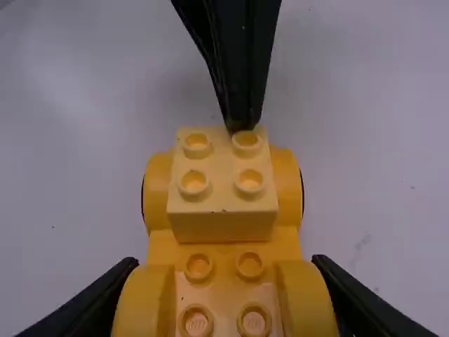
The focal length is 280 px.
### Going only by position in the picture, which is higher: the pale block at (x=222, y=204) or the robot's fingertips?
the pale block at (x=222, y=204)

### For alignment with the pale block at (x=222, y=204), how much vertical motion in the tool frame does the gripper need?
up: 2.9 centimetres

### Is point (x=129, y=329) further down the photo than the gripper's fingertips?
yes

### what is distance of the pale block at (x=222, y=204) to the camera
8.0 centimetres

